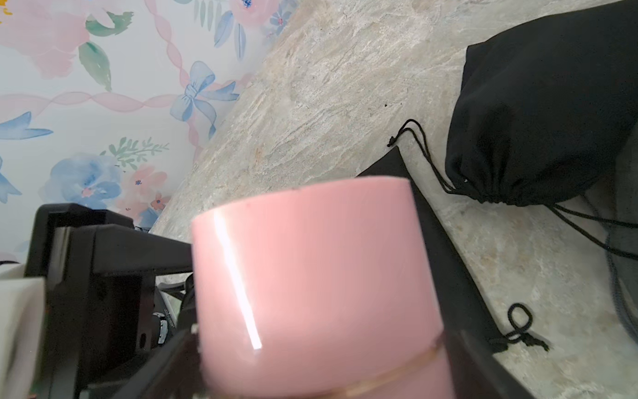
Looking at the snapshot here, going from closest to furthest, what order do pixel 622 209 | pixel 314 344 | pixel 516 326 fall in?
pixel 314 344, pixel 622 209, pixel 516 326

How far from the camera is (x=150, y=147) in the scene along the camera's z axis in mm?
760

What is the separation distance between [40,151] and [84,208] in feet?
2.23

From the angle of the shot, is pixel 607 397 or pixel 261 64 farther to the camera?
pixel 261 64

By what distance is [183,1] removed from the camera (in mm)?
669

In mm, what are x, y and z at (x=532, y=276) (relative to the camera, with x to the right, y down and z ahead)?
(216, 72, 315)

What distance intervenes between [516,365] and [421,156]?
24.4 centimetres

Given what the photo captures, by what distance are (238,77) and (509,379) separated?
857mm

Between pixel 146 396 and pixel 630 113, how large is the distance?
37.0cm

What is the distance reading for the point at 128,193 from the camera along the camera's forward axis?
0.77 meters

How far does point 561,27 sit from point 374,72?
286mm

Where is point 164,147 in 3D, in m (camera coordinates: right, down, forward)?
(-0.387, -0.125, 0.779)

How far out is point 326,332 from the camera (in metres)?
0.07

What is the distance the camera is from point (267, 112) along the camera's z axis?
68.2 cm

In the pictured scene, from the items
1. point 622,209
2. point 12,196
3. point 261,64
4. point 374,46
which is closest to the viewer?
point 622,209

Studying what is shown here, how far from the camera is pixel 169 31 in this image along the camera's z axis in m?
0.68

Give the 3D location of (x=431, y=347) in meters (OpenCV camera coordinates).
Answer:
(0.029, 0.036, 0.083)

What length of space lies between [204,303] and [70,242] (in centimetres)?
9.3

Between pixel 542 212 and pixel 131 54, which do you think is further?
pixel 131 54

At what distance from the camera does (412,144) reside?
44.5cm

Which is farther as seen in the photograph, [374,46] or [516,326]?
[374,46]

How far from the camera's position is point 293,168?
0.57 metres

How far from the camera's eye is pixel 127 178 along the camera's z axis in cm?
75.9
